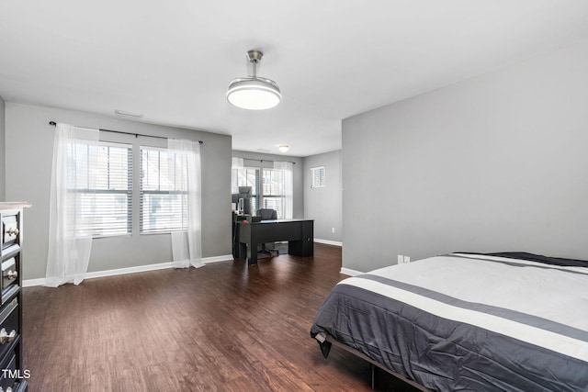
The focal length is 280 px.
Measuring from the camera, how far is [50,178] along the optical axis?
13.3 ft

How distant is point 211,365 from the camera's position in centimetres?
201

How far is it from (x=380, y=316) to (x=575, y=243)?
1.99 m

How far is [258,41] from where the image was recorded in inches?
93.0

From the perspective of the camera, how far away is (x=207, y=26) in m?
2.16

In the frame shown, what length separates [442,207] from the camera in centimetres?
328

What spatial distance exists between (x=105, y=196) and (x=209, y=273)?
205 cm

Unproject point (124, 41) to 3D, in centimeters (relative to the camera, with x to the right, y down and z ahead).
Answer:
(-141, -128, 237)

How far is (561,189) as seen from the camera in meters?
2.44

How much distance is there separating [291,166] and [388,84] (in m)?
5.32

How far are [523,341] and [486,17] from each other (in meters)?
2.14

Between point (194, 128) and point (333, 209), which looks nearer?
point (194, 128)

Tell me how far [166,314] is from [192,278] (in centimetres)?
139

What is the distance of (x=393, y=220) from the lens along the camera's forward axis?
380 centimetres

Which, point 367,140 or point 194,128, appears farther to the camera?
point 194,128

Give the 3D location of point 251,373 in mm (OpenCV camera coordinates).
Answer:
(-288, 1196, 1921)

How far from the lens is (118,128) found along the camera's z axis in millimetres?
4570

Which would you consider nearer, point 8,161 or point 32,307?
point 32,307

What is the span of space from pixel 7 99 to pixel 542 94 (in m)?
6.08

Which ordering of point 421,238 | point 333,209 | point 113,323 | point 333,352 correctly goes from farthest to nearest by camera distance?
1. point 333,209
2. point 421,238
3. point 113,323
4. point 333,352

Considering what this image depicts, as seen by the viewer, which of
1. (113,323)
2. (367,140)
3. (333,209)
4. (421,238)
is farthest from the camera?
(333,209)

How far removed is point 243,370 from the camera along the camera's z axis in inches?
76.9

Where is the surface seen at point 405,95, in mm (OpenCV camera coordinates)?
(1389, -1246, 3545)
